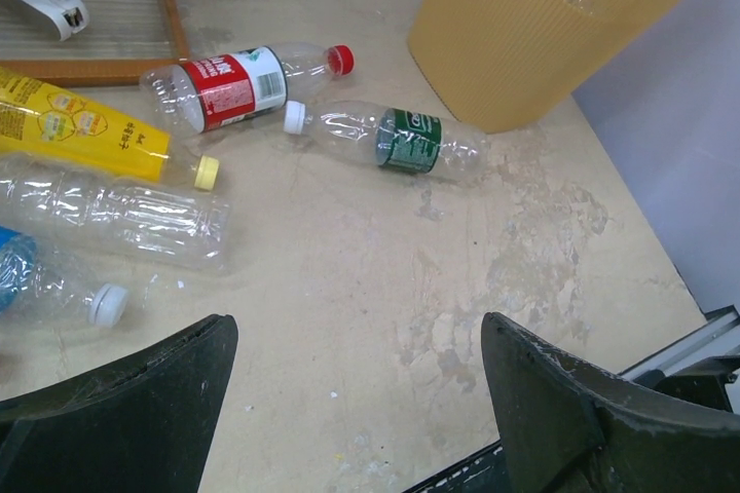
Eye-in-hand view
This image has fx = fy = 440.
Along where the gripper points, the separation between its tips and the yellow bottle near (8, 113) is 214 mm.
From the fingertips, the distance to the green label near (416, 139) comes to 354 mm.
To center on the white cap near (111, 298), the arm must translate left.
